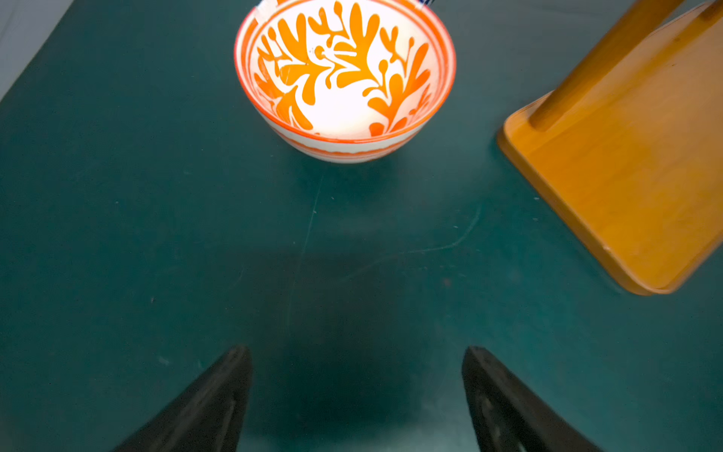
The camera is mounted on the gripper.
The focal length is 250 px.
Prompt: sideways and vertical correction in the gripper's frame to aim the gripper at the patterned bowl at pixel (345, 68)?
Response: 0.9 cm to the left, 9.6 cm up

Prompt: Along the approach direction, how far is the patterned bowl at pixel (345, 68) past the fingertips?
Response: 13.9 cm

